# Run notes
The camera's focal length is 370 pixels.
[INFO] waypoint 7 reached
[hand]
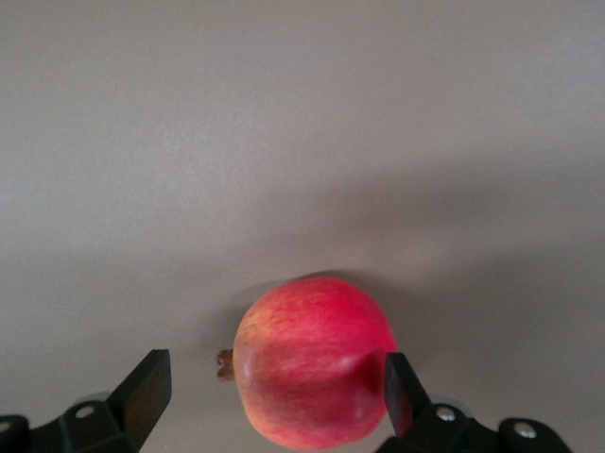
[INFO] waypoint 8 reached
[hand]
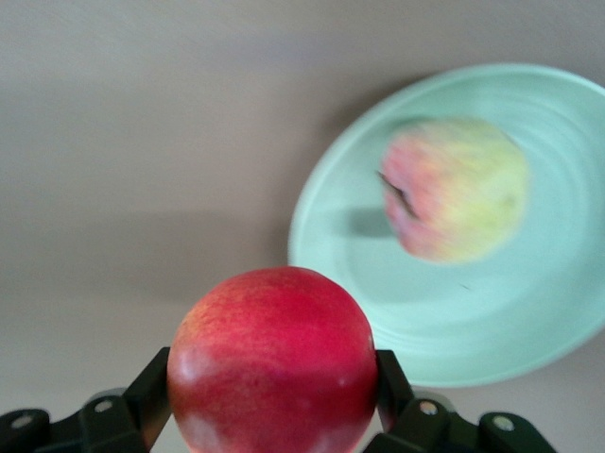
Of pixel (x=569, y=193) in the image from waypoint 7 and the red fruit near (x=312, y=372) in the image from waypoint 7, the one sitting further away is pixel (x=569, y=193) in the image from waypoint 7.
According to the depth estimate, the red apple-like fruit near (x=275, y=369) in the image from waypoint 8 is 11 cm from the camera.
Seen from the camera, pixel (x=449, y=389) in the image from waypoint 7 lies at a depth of 21 cm.
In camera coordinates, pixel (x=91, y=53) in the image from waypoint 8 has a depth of 21 cm.
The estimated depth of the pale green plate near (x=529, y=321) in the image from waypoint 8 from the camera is 27 cm.
